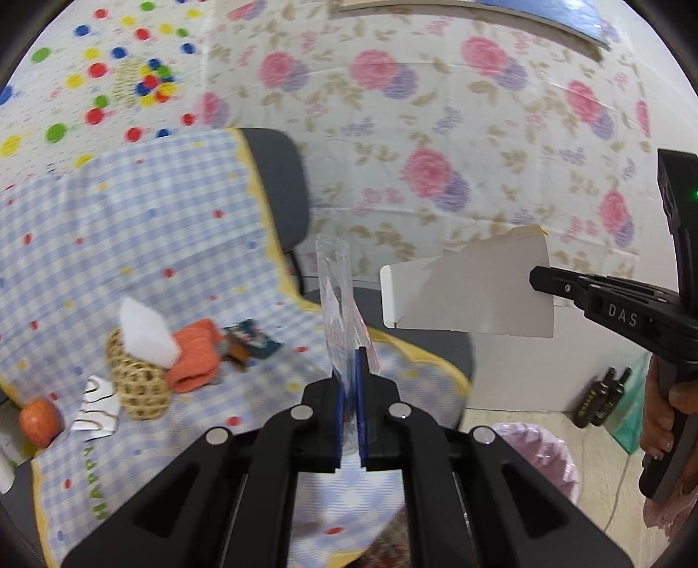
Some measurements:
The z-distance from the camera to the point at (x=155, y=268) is 32.9 centimetres.
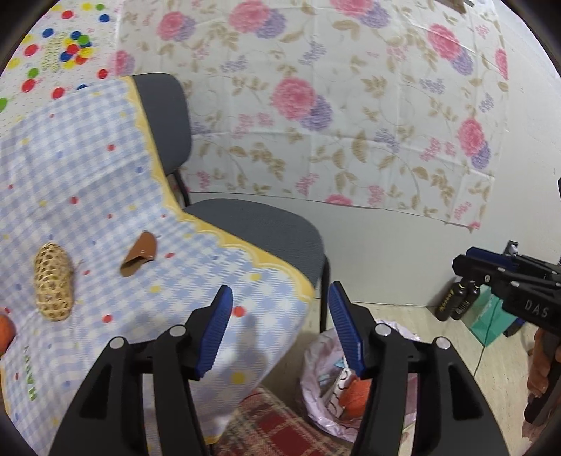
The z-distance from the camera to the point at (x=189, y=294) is 24.9 centimetres.
